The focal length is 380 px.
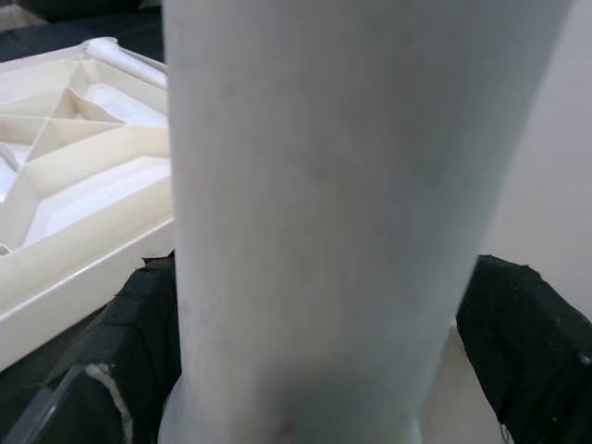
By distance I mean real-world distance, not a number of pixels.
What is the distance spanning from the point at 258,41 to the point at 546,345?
0.07 metres

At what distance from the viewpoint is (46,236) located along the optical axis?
0.23 m

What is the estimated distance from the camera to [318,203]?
0.169 ft

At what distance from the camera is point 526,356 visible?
0.07 meters

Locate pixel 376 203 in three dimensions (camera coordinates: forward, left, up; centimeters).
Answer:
(5.1, -1.0, 0.3)

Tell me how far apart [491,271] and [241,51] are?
0.210 feet

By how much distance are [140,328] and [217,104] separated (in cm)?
4.0

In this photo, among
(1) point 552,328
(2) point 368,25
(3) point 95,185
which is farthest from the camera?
(3) point 95,185

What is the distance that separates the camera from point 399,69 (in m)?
0.04

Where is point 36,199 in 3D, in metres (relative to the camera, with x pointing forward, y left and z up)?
(0.295, 0.207, 0.019)

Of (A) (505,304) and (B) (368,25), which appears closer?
(B) (368,25)

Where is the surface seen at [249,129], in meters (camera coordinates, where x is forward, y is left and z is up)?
(0.054, 0.007, 0.013)

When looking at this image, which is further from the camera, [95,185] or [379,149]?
[95,185]

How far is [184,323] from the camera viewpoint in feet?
0.22

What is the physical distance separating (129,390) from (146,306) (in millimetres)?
14

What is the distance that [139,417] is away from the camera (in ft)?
0.21

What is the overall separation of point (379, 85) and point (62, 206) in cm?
31.2

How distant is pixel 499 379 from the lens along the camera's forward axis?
0.07 m

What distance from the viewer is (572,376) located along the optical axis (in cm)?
5.9

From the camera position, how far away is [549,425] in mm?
63

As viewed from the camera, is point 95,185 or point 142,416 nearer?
point 142,416

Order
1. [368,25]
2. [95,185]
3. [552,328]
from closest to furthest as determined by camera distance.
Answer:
[368,25] < [552,328] < [95,185]
